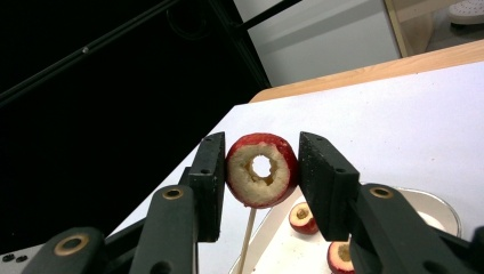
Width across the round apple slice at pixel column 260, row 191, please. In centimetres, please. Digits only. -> 2.4
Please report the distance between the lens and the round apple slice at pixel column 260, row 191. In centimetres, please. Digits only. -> 8.3
